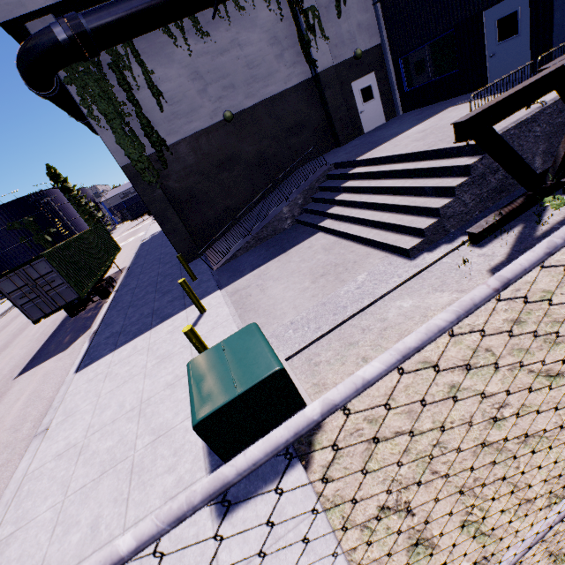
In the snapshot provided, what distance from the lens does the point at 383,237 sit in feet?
23.7

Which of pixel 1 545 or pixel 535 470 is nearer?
pixel 535 470

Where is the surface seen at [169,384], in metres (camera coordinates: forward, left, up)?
(6.16, 2.48, -2.22)

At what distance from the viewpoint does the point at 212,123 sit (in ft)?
42.5

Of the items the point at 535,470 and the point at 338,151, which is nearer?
the point at 535,470

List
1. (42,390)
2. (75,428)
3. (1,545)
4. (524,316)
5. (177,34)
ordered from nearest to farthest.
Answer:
(524,316) < (1,545) < (75,428) < (42,390) < (177,34)

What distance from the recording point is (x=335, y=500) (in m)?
3.19

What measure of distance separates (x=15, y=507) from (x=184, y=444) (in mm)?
3451

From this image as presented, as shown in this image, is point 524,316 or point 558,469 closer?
point 558,469

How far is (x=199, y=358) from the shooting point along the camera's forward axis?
4.50 m

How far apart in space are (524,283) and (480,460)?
122 inches

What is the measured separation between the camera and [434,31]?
12.0m

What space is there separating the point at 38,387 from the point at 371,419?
37.5ft

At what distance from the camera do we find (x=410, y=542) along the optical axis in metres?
2.66

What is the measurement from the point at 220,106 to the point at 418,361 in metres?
13.5

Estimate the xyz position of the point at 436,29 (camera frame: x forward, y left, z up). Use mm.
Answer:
(11906, -6493, 10660)

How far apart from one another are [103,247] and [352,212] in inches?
689

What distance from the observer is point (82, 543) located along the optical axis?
3.90 metres

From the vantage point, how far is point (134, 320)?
1041 cm

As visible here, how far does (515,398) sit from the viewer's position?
129 inches

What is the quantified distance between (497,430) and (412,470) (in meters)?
1.03

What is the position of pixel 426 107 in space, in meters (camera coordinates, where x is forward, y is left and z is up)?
(13.84, -7.07, 8.58)

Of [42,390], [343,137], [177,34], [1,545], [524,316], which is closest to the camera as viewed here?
[524,316]
